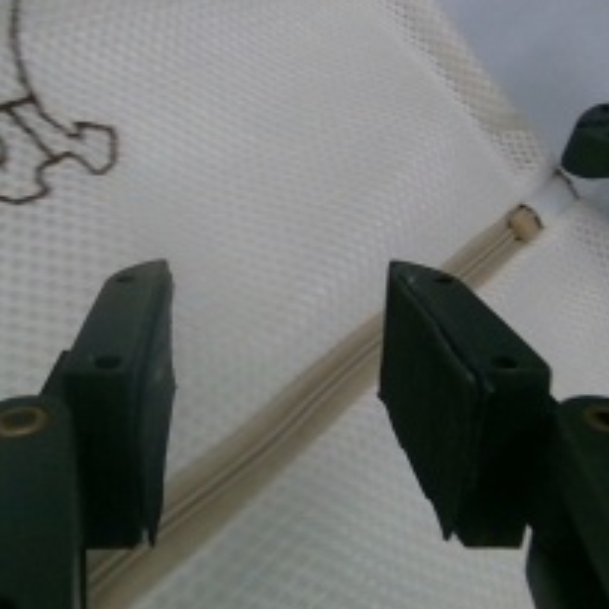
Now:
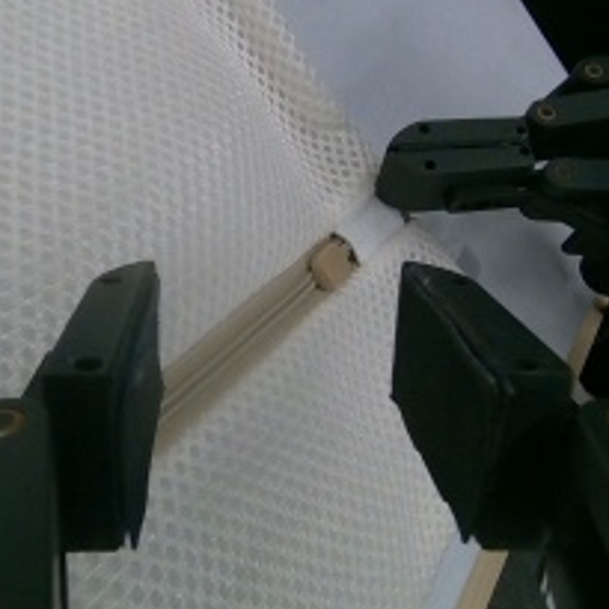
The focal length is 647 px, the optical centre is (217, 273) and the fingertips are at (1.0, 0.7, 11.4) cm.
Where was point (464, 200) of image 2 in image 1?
out of view
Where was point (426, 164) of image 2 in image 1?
out of view
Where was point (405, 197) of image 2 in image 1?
[590, 164]
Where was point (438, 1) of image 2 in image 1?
[579, 33]
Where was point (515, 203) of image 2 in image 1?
out of view
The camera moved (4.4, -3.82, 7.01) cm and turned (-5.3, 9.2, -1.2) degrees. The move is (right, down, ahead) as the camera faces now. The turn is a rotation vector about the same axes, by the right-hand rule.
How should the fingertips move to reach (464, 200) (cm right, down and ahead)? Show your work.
Same point in image 1: out of view, so can't triangulate
Estimated depth ≈ 18.5 cm
Right of the camera = (x - centre x) × depth / focal length = (464 - 217) × 18.5 / 647 = 7.1 cm
Down from the camera = (y - centre y) × depth / focal length = (200 - 273) × 18.5 / 647 = -2.1 cm
From the fingertips = (right, down, depth) - fingertips = (7.1, -2.1, 18.5) - (1.0, 0.7, 11.4) = (6.1, -2.8, 7.1) cm
Between the fingers? no
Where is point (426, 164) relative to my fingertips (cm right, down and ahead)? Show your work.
Same point in image 1: out of view, so can't triangulate
Estimated depth ≈ 18.3 cm
Right of the camera = (x - centre x) × depth / focal length = (426 - 217) × 18.3 / 647 = 5.9 cm
Down from the camera = (y - centre y) × depth / focal length = (164 - 273) × 18.3 / 647 = -3.1 cm
From the fingertips = (right, down, depth) - fingertips = (5.9, -3.1, 18.3) - (1.0, 0.7, 11.4) = (4.9, -3.8, 6.9) cm
Between the fingers? no
